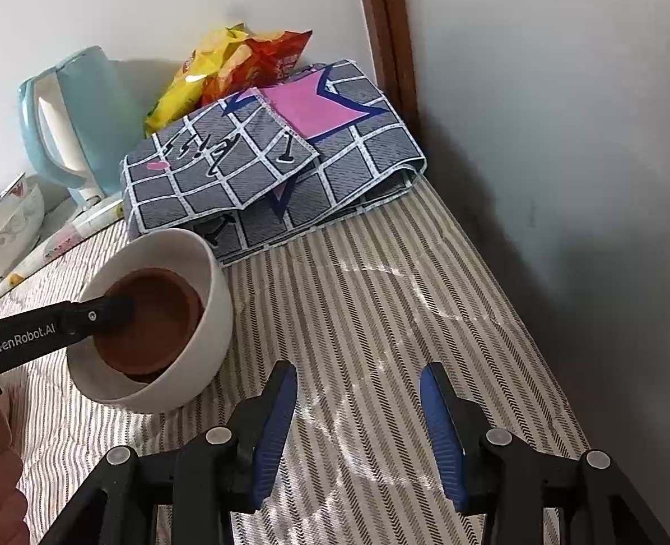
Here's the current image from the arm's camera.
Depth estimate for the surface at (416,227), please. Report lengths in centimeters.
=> It's about 24.5cm away.
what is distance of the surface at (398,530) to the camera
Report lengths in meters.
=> The camera is 0.130m from the surface at (398,530).
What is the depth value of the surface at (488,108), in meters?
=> 0.320m, roughly.
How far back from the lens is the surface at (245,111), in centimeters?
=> Approximately 28.7cm.
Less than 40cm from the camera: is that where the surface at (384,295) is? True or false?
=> True.
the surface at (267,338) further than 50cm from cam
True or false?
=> False.
